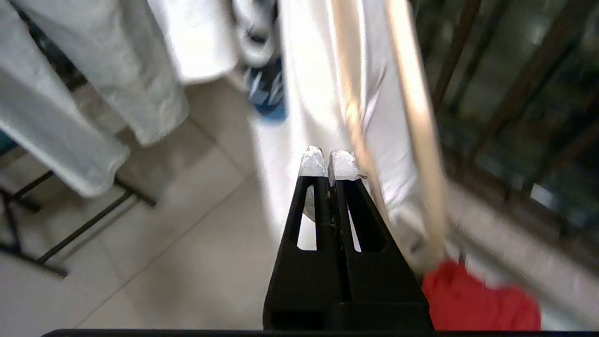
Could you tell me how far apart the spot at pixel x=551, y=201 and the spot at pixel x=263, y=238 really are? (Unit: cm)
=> Just about 86.4cm.
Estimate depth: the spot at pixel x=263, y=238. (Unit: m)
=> The depth is 1.139m.
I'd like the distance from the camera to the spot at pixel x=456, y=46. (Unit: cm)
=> 57.8cm.
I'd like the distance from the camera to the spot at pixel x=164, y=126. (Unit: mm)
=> Close to 906mm.
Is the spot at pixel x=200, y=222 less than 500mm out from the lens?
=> Nope.
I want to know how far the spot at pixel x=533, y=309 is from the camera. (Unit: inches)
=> Estimated at 21.9in.
